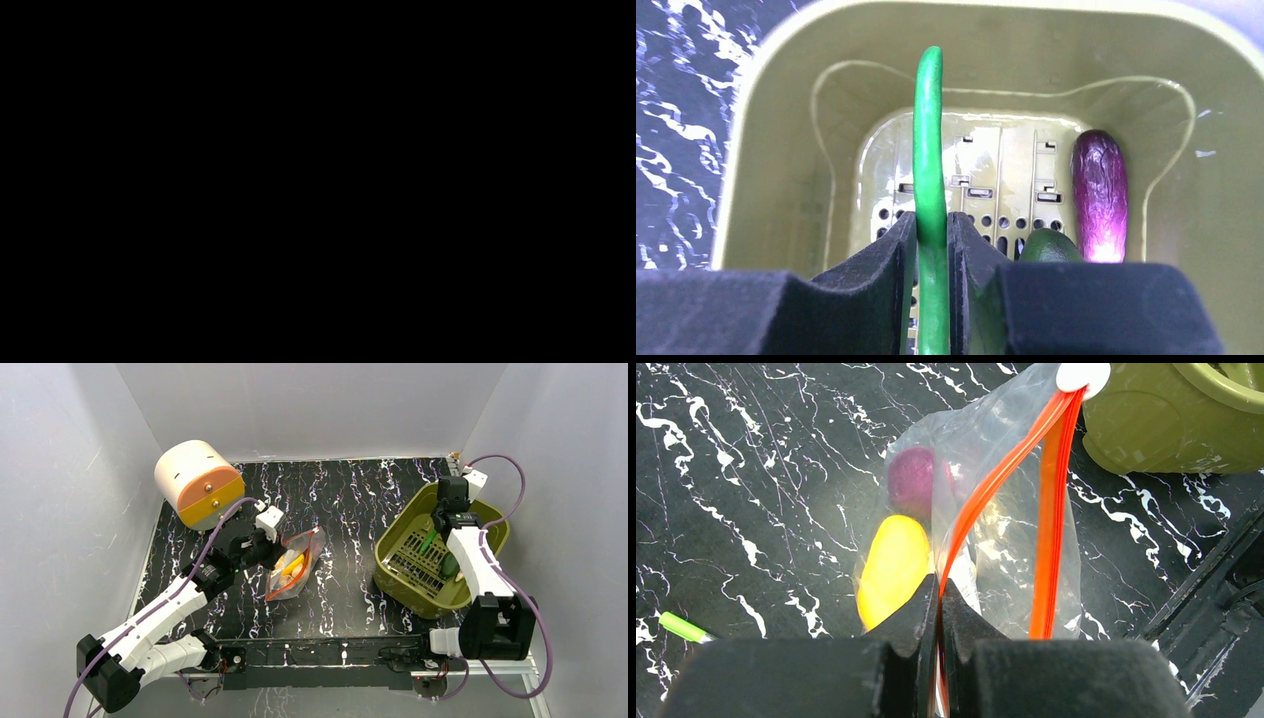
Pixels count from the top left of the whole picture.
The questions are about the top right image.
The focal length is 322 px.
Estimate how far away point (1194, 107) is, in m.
0.191
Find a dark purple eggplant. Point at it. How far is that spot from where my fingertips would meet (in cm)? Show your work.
Where the fingertips would meet: at (933, 217), depth ≈ 14.9 cm
Dark purple eggplant: at (1100, 195), depth ≈ 25.4 cm
Ahead = object depth − fingertip depth = 25.4 − 14.9 = 10.5 cm
Right of the fingertips ≈ 12.7 cm
Down from the fingertips ≈ -0.6 cm
Straight-line distance = √(ahead² + right² + down²) = √(10.5² + 12.7² + (-0.6)²) = 16.5 cm
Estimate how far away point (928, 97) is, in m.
0.134
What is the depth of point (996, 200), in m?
0.295
